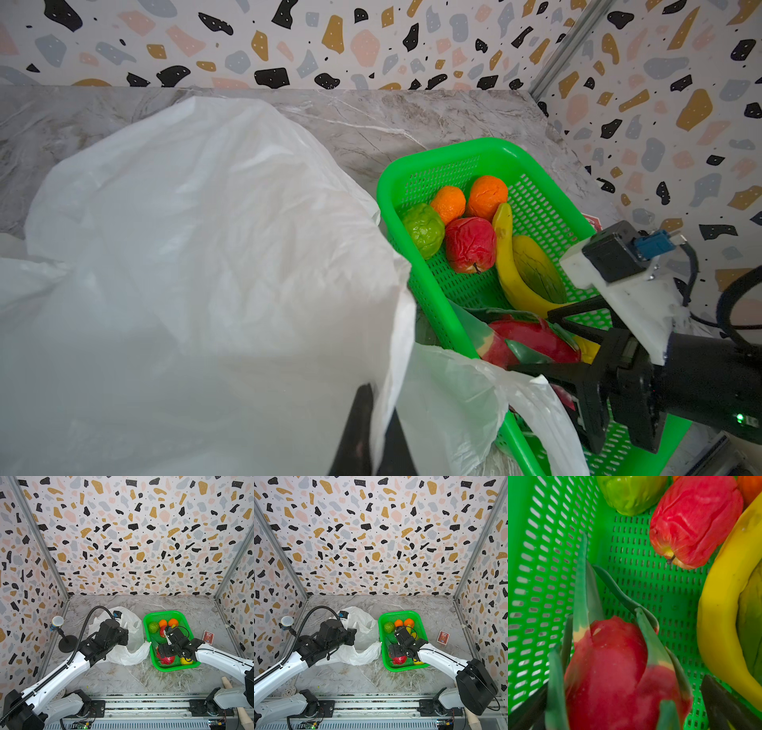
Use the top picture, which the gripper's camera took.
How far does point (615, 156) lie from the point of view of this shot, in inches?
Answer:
23.9 inches
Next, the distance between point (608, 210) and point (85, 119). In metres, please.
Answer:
0.894 metres
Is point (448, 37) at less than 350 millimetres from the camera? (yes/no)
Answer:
No
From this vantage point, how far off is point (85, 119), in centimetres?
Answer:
35.5 centimetres
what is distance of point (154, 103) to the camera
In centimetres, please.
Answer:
39.3 centimetres
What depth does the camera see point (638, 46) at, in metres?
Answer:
0.539 metres
